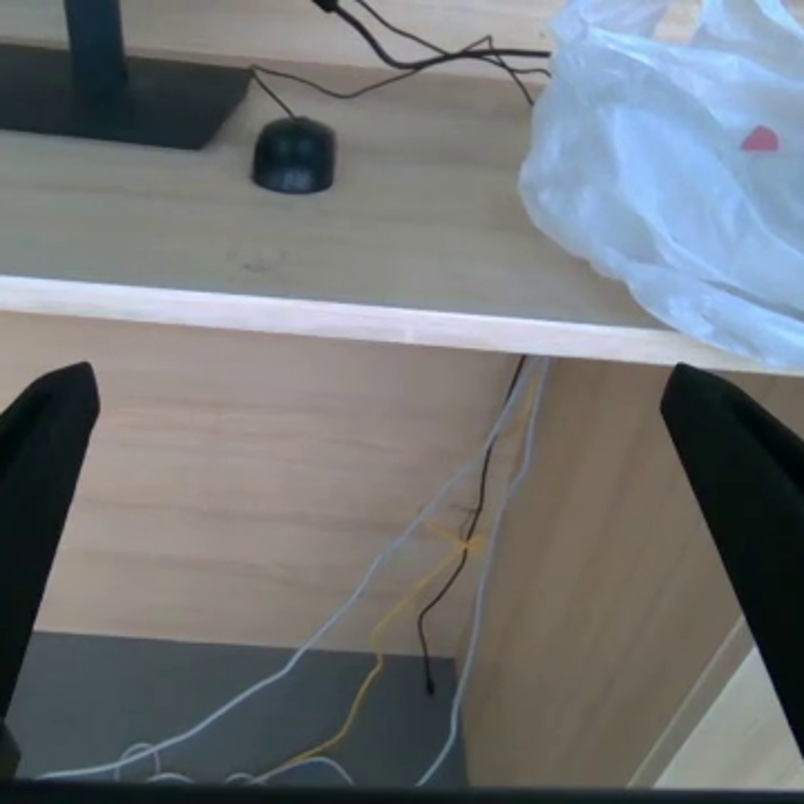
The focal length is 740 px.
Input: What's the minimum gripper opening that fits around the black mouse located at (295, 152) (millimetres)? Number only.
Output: 49
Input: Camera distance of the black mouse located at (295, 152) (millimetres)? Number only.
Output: 443
